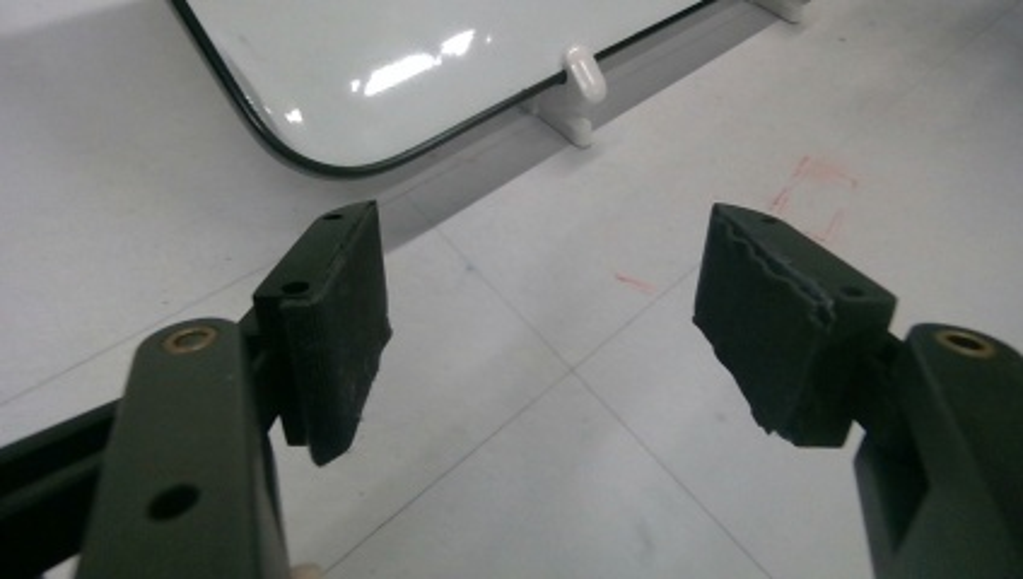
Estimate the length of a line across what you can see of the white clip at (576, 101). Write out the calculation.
True size ≈ 3.1 cm
Edges: (557, 129), (600, 68)
Apparent size = √((600 - 557)² + (129 - 68)²) = 75 px
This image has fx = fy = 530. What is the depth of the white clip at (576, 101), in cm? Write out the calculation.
Depth = focal length × true size / apparent size = 530 × 3.1 / 75 = 21.9 cm
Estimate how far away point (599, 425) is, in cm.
15.7
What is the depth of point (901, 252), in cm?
20.7
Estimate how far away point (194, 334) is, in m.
0.076
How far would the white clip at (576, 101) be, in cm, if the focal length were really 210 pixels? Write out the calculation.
Depth = focal length × true size / apparent size = 210 × 3.1 / 75 = 8.7 cm
